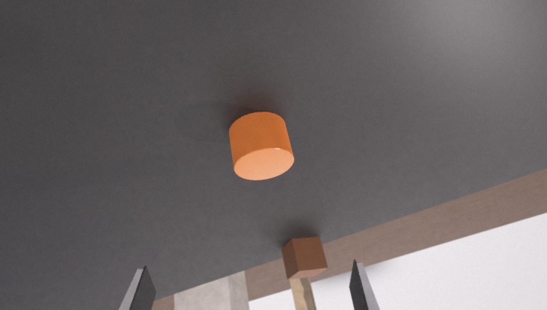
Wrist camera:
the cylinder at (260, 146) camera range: 15.5cm
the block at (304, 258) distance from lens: 34.4cm
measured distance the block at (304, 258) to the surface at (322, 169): 14.8cm
